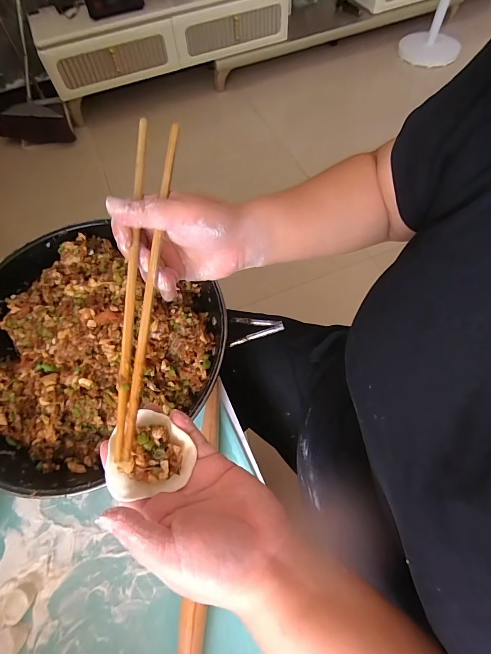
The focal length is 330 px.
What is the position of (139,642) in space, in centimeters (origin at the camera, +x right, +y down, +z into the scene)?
(-10.0, 29.6, 30.9)

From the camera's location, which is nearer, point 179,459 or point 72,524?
point 179,459

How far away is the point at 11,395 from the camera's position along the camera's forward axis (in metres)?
0.36

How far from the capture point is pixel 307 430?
376 millimetres

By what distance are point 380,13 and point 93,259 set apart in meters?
2.23

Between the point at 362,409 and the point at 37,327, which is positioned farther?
the point at 37,327

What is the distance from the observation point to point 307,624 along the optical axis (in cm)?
17.5

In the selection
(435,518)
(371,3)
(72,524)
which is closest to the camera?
(435,518)

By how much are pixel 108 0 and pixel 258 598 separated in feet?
6.97

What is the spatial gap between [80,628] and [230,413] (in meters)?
0.25

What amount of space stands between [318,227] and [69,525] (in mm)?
407

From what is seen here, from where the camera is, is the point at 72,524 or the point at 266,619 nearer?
the point at 266,619

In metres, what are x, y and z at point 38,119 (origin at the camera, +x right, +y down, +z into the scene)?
(-1.023, -1.029, 1.635)

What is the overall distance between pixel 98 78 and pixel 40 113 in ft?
1.10

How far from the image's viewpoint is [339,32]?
68.18 inches

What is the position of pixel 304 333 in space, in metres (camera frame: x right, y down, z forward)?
(0.087, 0.010, 0.486)

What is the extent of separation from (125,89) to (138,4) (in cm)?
33.5

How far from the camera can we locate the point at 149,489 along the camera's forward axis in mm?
229

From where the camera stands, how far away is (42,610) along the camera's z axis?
32.6cm

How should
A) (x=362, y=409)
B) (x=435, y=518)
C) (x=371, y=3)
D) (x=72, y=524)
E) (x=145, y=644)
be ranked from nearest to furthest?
(x=435, y=518), (x=362, y=409), (x=145, y=644), (x=72, y=524), (x=371, y=3)

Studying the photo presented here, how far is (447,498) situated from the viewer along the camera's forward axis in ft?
0.54

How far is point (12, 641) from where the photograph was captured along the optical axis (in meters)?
0.31

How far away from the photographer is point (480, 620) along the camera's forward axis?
0.475 feet
